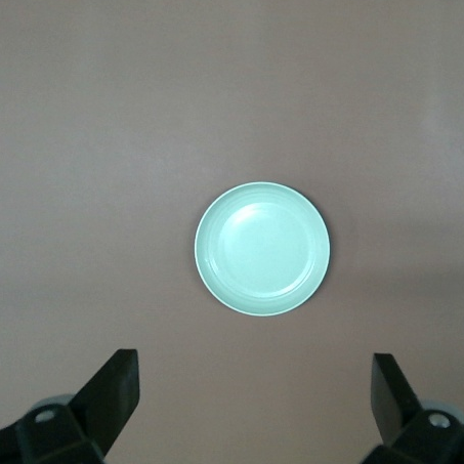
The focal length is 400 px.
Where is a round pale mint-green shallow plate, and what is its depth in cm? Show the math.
Pixel: (262, 241)
Edge pixels: (195, 249), (329, 249)
Size in pixels = 329 − 195 = 134 px
Physical size ≈ 19.9 cm
Depth = focal length × physical size / size in pixels = 400 × 19.9 / 134 = 59.4 cm
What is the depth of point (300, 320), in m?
0.618
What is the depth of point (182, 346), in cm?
62.4
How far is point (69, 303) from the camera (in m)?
0.623
